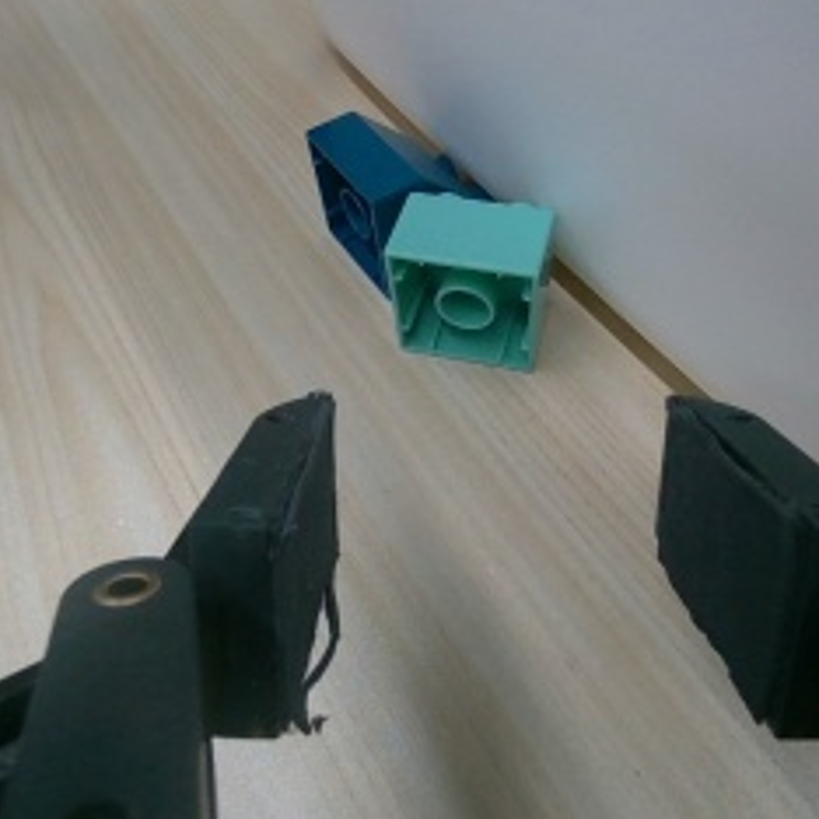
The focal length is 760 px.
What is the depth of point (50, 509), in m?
0.161
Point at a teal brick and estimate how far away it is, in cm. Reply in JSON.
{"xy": [467, 253], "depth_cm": 15.1}
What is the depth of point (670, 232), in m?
0.136
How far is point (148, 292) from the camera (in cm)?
19.5
